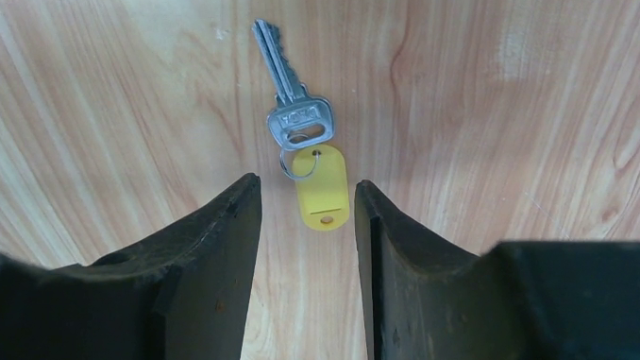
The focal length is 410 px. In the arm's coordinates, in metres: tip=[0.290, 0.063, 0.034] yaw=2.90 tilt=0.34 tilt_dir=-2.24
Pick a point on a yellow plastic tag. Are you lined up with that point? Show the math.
Yellow plastic tag: pixel (322, 190)
Where the gripper would land: (301, 155)
Offset right in the picture ≈ 0.008 m
Offset up in the picture ≈ -0.019 m
Picture right, in the arm's axes = (cos(yaw), sin(yaw)) = (cos(2.90), sin(2.90)) = (-0.971, 0.239)
Picture up, in the arm's axes = (-sin(yaw), cos(yaw)) = (-0.239, -0.971)
Move = offset right * picture right + offset up * picture up = 0.008 * (-0.971, 0.239) + (-0.019) * (-0.239, -0.971) = (-0.003, 0.020) m
New position = tip + move = (0.290, 0.063) + (-0.003, 0.020) = (0.287, 0.083) m
Length of the move = sqrt((-0.003)^2 + 0.020^2) = 0.02022 m
Lined up (within 0.02 m)? 0.02022 >= 0.02, so no
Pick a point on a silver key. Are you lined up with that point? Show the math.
Silver key: pixel (300, 119)
Where the gripper would land: (301, 155)
Offset right in the picture ≈ 0.000 m
Offset up in the picture ≈ 0.016 m
Picture right, in the arm's axes = (cos(yaw), sin(yaw)) = (cos(2.90), sin(2.90)) = (-0.971, 0.239)
Picture up, in the arm's axes = (-sin(yaw), cos(yaw)) = (-0.239, -0.971)
Move = offset right * picture right + offset up * picture up = 0.000 * (-0.971, 0.239) + 0.016 * (-0.239, -0.971) = (-0.004, -0.016) m
New position = tip + move = (0.290, 0.063) + (-0.004, -0.016) = (0.286, 0.047) m
Length of the move = sqrt((-0.004)^2 + (-0.016)^2) = 0.016 m
Lined up (within 0.02 m)? 0.016 < 0.02, so yes
